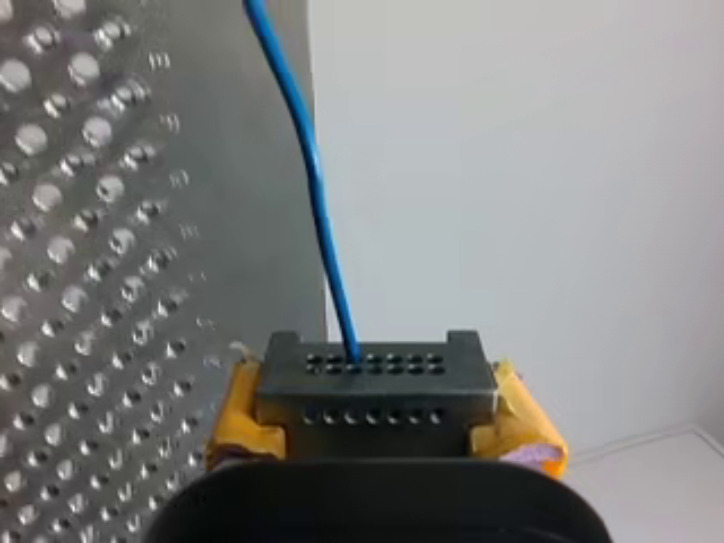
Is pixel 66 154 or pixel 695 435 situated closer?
pixel 66 154

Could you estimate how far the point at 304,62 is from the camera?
0.765 feet

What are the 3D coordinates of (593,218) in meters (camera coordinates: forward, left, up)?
(1.186, -0.402, 0.092)

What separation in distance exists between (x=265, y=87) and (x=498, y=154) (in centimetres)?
87.9

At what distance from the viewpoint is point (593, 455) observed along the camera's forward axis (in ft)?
4.817

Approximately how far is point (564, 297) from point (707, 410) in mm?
576

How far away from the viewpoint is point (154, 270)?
251 millimetres

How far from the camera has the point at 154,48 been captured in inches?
8.53

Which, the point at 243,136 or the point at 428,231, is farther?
the point at 428,231

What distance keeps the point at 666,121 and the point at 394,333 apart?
573 millimetres

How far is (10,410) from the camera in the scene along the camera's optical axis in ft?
0.849

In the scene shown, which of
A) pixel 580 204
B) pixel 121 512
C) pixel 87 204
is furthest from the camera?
pixel 580 204

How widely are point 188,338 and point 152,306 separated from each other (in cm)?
2.0

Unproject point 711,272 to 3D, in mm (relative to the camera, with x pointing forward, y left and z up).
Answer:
(1336, -682, -3)

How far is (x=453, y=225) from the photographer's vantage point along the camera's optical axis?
43.42 inches

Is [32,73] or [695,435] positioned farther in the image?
[695,435]

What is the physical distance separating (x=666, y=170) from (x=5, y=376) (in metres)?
1.163

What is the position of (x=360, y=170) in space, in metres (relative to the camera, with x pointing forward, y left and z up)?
(1.008, 0.002, 0.148)

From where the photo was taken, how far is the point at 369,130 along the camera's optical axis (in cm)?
98.4

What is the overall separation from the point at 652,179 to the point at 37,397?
113.8 centimetres

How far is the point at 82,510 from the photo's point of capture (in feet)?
0.957

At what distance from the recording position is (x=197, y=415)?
28.7 centimetres

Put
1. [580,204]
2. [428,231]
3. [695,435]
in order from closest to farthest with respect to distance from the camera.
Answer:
[428,231] < [580,204] < [695,435]
